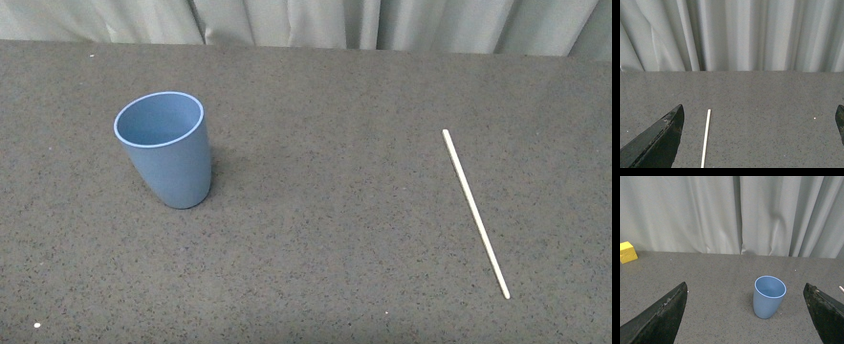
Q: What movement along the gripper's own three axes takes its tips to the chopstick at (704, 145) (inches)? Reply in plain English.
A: Should be 3.5 inches left, 11.2 inches down and 7.5 inches forward.
